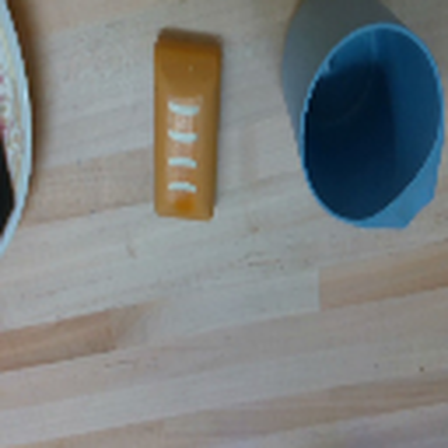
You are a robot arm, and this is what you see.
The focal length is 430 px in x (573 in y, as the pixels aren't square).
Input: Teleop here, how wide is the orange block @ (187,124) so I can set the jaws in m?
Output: 0.043
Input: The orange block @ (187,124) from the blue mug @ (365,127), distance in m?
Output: 0.122
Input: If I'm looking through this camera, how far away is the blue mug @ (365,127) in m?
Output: 0.296
